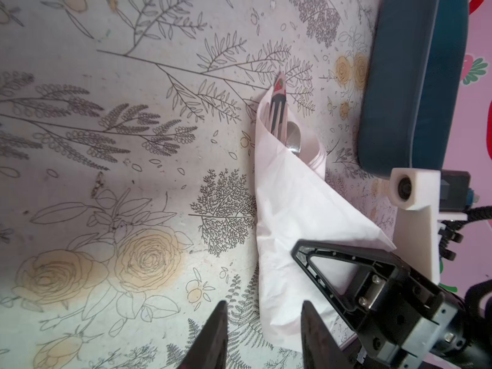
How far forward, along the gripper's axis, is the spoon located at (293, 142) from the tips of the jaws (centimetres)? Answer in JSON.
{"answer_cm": 12}
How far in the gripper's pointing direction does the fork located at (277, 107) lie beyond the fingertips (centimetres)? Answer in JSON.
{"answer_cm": 13}
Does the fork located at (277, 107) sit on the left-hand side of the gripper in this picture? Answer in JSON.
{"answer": false}
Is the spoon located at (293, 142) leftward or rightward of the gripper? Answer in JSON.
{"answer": "right"}
